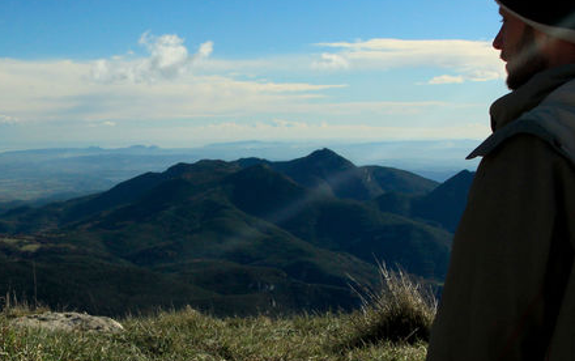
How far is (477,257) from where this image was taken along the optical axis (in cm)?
265

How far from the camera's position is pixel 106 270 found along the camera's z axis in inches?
3003

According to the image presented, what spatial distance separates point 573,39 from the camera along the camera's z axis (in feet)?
9.44

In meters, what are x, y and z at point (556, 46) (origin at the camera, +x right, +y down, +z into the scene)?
(0.92, -0.46, 2.93)

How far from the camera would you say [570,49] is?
292cm

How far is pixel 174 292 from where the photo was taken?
74554 millimetres

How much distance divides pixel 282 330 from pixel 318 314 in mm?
1926

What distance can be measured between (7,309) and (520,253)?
717 cm

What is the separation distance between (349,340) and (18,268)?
207ft

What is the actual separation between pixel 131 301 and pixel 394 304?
193ft

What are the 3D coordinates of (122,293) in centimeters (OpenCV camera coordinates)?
(-1530, 1046, 6811)

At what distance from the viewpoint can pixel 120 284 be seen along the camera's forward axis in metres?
71.3

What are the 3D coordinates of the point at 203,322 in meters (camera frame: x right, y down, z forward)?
(-0.93, 1.56, 8.19)

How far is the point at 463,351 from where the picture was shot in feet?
8.77

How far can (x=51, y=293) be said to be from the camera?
196ft

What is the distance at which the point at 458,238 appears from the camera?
2779 mm
